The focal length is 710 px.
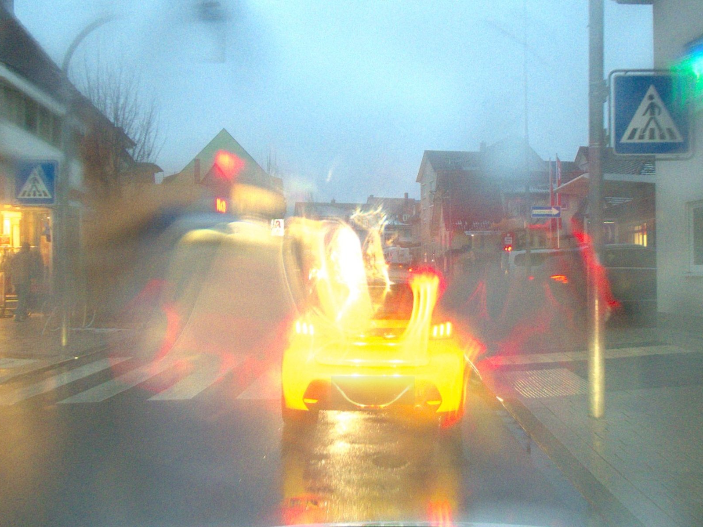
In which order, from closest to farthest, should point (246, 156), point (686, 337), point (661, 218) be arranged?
point (686, 337)
point (661, 218)
point (246, 156)

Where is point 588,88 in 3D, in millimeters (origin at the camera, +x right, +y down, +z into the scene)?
(2308, -1622, 6800)

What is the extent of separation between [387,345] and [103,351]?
8.35 meters

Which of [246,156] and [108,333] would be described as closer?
[108,333]

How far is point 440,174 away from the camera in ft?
211

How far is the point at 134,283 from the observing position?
35324mm

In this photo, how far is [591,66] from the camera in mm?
6665

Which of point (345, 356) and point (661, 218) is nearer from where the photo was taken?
point (345, 356)

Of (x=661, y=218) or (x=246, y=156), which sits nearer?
(x=661, y=218)

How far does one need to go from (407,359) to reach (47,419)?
12.7ft

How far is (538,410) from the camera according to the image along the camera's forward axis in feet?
23.6

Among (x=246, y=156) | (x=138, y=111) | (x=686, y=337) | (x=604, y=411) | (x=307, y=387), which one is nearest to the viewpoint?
(x=307, y=387)

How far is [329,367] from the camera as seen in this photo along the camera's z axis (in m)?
6.07

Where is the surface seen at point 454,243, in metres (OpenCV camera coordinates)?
(8.85, -1.61, 60.58)

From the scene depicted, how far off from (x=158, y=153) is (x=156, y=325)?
395 cm

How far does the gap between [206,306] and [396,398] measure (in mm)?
18645

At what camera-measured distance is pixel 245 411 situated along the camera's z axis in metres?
7.38

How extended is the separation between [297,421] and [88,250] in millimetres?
22254

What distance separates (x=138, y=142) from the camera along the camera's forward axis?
1724cm

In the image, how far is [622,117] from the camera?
6702 mm

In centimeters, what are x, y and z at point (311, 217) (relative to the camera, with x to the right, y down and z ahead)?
(-315, -347, 5666)

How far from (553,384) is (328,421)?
3.71 m

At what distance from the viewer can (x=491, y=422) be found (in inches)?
268
